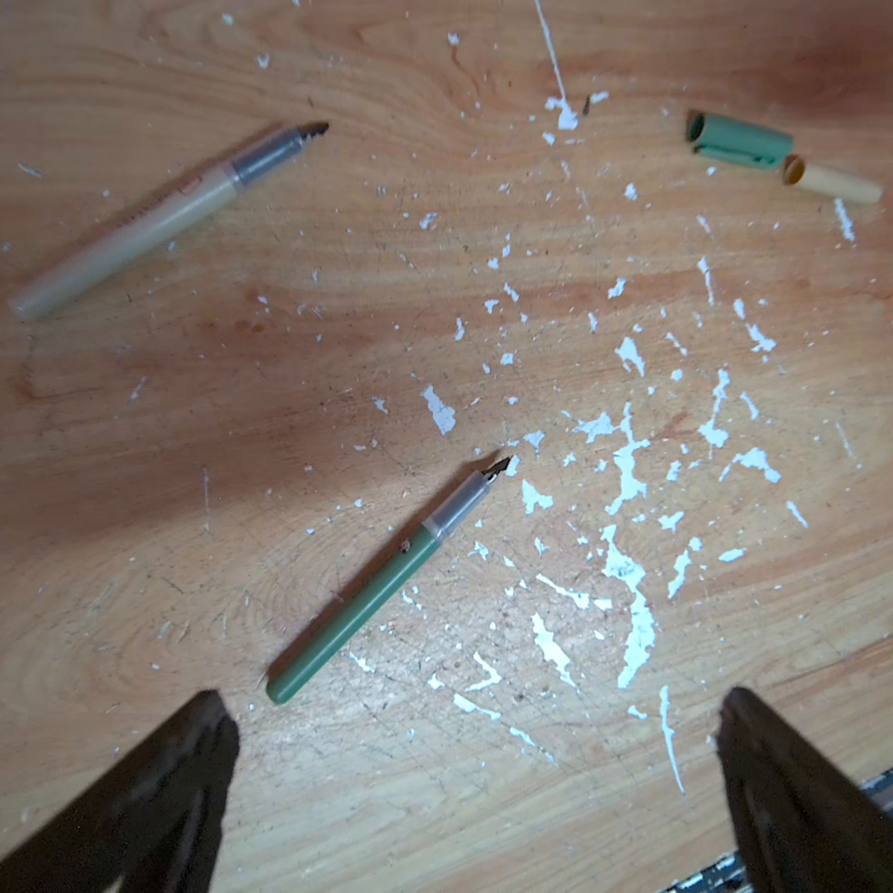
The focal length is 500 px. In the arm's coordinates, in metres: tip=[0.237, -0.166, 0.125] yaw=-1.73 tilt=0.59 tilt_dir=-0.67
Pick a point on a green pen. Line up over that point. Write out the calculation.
Green pen: at (378, 589)
Where the gripper would land: (382, 582)
Gap right in the image ≈ -0.002 m
Gap up in the image ≈ -0.002 m
Image right, in the arm's axes = (cos(yaw), sin(yaw)) = (cos(-1.73), sin(-1.73)) = (-0.159, -0.987)
Image up, in the arm's axes = (-sin(yaw), cos(yaw)) = (0.987, -0.159)
Move = gap right × image right + gap up × image up = -0.002 × (-0.159, -0.987) + (-0.002) × (0.987, -0.159) = (-0.002, 0.002) m
Goal = tip + move = (0.237, -0.166) + (-0.002, 0.002) = (0.235, -0.164) m
Distance to move = √((-0.002)² + 0.002²) = 0.003 m
Already lined up (within 0.02 m)? 0.003 < 0.02, so yes
